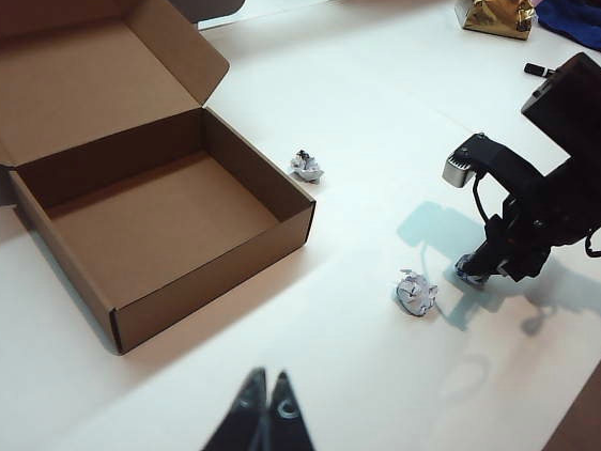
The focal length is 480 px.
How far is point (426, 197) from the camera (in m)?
0.60
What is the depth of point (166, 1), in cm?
61.0
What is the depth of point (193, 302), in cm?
42.2
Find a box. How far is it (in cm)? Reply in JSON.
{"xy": [153, 202], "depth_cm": 51.9}
